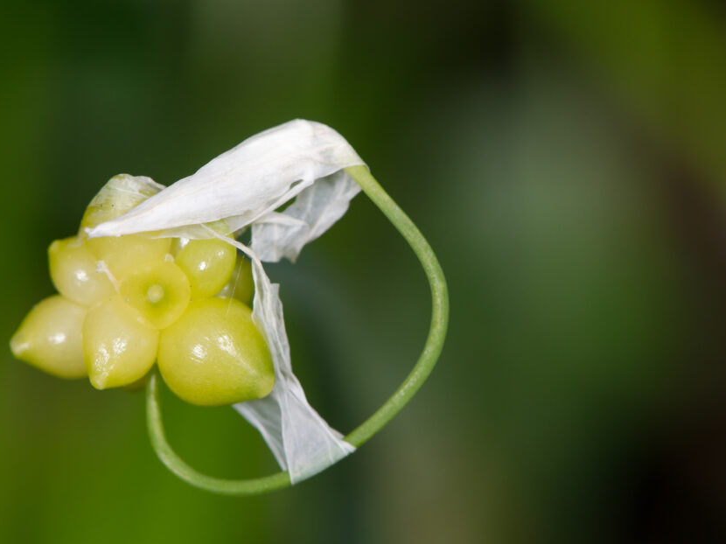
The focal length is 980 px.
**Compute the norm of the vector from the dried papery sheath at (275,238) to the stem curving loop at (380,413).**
10 mm

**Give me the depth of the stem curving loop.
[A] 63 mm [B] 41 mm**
[B] 41 mm

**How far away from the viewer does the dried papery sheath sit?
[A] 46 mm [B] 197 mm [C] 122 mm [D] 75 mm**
[A] 46 mm

